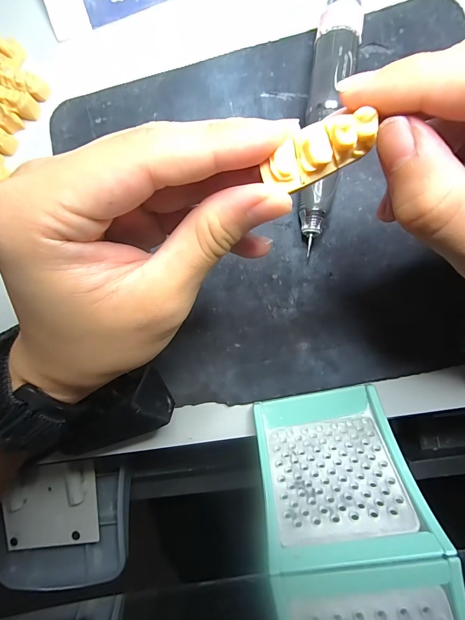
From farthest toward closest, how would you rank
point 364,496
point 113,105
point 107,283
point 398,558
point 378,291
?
1. point 113,105
2. point 378,291
3. point 364,496
4. point 398,558
5. point 107,283

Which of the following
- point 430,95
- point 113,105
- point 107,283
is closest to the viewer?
point 430,95

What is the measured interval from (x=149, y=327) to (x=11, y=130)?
23.5 centimetres

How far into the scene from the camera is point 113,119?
0.241m

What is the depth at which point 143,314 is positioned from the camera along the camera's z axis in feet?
0.381

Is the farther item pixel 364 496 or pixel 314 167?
pixel 364 496

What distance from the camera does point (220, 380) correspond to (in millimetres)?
215

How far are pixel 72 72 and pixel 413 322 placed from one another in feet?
1.011

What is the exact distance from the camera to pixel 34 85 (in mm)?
243

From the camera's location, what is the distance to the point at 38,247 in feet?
0.313

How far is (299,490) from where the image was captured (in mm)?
171

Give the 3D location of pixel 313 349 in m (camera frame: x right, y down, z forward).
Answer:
(0.052, 0.025, 0.209)

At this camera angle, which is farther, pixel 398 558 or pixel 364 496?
pixel 364 496

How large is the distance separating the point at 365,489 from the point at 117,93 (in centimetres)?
30.4

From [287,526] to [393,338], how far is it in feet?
0.394

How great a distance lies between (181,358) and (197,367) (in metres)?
0.012

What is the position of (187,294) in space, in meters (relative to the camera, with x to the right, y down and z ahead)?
(-0.016, -0.006, 0.121)

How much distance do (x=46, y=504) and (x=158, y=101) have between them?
353 mm

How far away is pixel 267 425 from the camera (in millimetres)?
204

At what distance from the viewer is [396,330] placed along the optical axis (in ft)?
0.652

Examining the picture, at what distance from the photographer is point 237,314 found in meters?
0.217

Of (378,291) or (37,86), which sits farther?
(37,86)

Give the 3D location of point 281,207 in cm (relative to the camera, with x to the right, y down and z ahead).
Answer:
(1.6, -3.3, 10.7)
